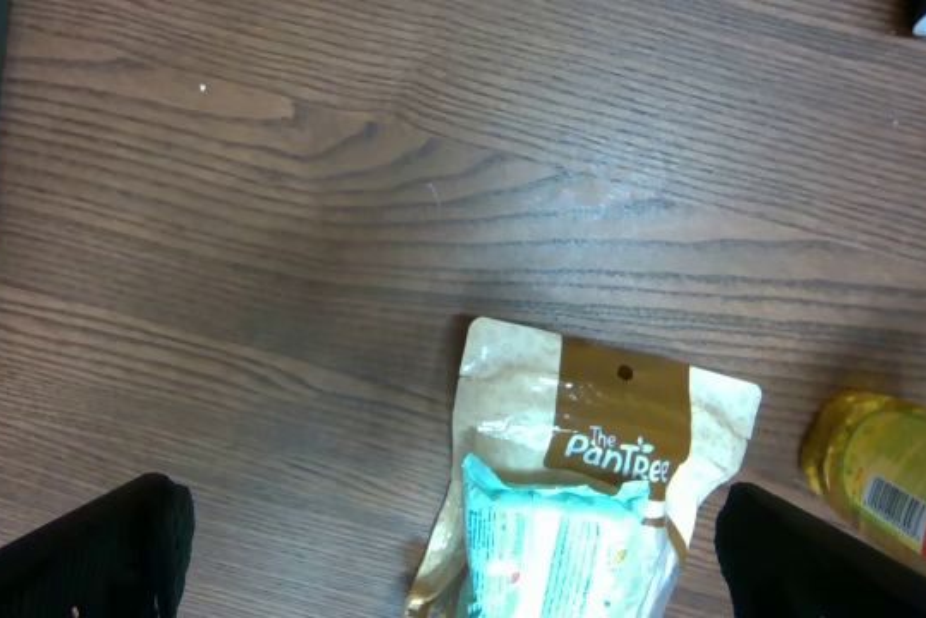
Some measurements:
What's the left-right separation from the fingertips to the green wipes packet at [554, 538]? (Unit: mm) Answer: Around 45 mm right.
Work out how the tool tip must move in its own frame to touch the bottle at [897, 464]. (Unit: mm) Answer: Move the gripper 186 mm right, 85 mm down and 106 mm forward.
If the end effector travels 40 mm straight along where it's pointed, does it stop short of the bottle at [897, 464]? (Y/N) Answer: Y
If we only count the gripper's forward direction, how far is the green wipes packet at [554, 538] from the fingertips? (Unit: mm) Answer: About 94 mm along the axis.
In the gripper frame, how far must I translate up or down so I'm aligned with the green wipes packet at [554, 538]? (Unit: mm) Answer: Nudge it 114 mm down.
